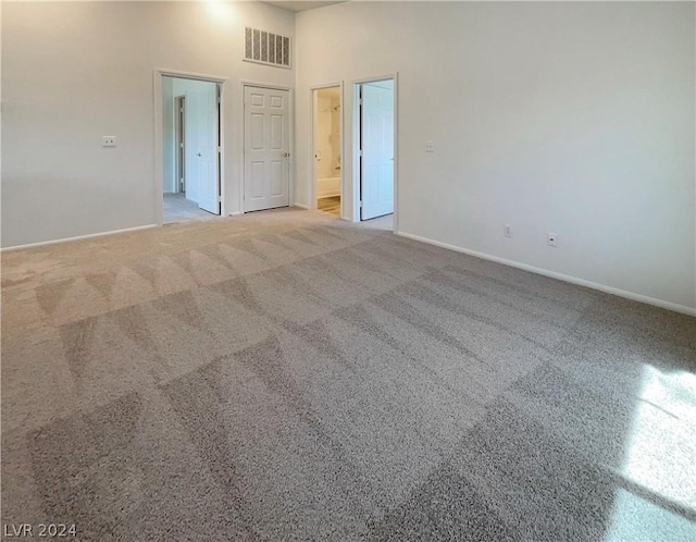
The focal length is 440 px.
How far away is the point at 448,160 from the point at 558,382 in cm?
340

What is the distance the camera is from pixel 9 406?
206 centimetres

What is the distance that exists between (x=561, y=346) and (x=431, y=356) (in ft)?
3.02

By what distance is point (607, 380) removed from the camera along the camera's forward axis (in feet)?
8.11

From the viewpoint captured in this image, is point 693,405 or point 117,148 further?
point 117,148

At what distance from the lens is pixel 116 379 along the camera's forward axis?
2.31 m

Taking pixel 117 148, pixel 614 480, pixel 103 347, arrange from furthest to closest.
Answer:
pixel 117 148
pixel 103 347
pixel 614 480

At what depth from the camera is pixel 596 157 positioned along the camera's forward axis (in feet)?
12.8

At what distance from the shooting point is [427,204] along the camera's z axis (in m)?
5.57

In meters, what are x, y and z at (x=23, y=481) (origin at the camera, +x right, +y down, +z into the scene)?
(-1.20, 0.78, 1.61)

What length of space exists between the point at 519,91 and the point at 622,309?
7.62 ft

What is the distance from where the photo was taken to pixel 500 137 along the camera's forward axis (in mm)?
4629

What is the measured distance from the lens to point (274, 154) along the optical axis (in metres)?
7.60

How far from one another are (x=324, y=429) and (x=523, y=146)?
12.1 feet

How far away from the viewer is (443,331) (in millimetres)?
3016

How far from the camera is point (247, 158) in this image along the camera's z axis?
7.23m

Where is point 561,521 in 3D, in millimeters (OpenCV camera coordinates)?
(740, 868, 1513)

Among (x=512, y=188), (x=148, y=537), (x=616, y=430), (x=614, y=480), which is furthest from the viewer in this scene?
(x=512, y=188)

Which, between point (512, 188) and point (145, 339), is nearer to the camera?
point (145, 339)

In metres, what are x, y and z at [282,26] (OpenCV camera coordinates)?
(-1.08, -4.00, 7.15)

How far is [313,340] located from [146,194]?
4202 millimetres

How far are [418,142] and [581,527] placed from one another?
15.6 ft
